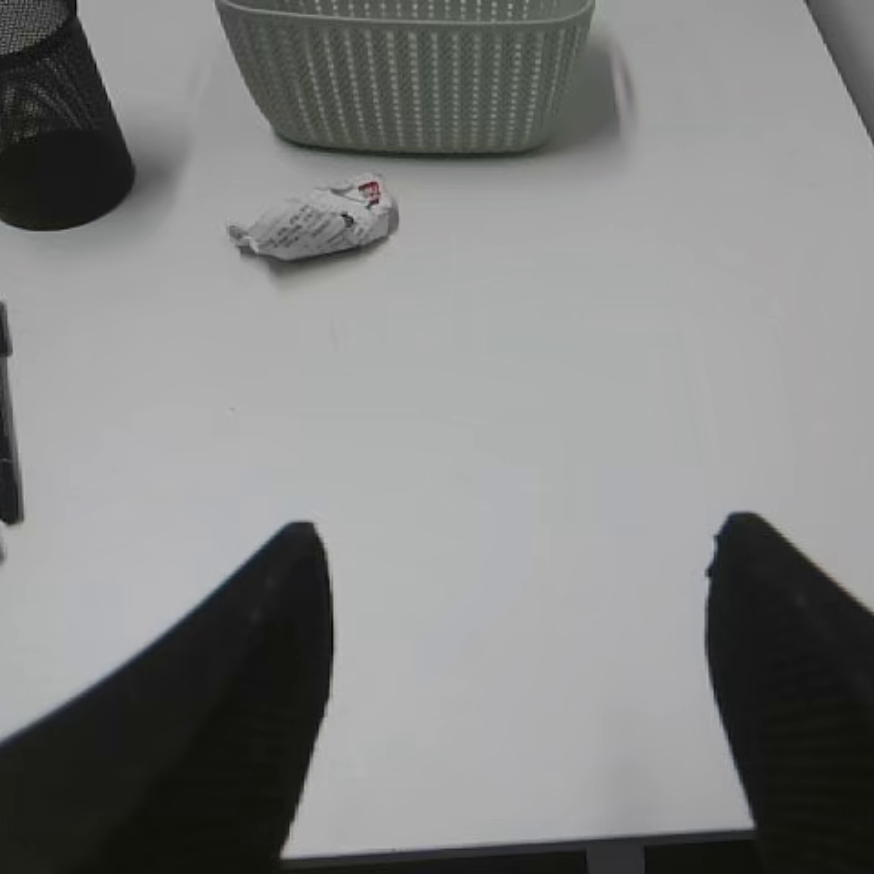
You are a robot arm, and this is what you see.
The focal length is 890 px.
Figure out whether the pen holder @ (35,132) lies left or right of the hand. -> left
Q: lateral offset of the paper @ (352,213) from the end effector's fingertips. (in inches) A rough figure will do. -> left by 3 in
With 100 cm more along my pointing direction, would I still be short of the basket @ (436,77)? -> no
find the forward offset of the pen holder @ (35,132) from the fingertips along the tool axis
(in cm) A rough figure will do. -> ~35 cm
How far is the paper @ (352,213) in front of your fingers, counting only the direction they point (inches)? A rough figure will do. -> ~14 in
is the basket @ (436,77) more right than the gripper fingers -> no
